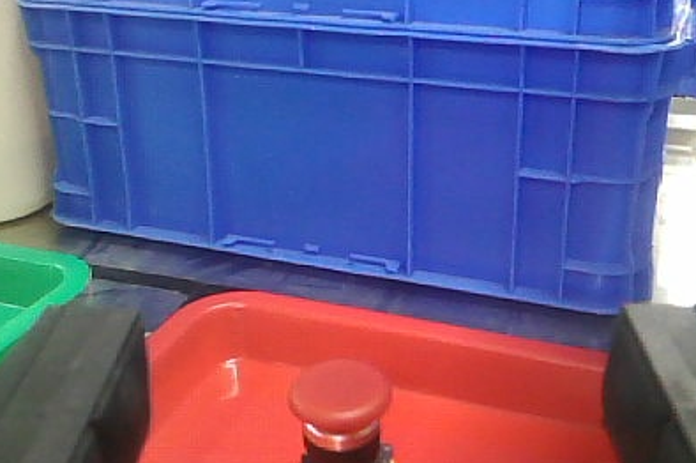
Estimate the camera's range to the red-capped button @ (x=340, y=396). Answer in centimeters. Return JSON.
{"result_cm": 31.6}

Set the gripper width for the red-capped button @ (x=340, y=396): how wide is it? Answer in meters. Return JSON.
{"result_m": 0.035}

